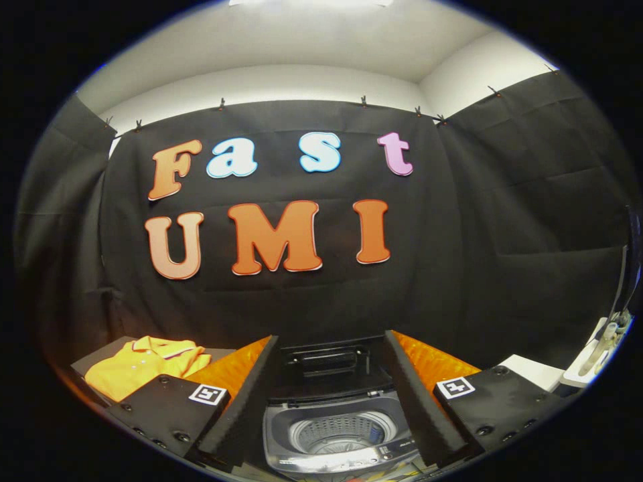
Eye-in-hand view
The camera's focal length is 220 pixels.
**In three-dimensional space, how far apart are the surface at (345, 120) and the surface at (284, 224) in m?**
around 0.723 meters

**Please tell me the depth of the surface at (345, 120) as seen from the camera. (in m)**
around 0.970 meters

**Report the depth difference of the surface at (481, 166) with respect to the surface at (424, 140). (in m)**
around -0.170 meters

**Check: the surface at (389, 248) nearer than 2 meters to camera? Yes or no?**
yes

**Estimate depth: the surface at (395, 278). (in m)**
around 0.950 meters

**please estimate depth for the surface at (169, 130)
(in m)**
around 0.806 meters

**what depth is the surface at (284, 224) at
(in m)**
around 0.874 meters

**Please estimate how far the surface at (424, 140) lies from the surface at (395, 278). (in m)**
around 0.941 meters

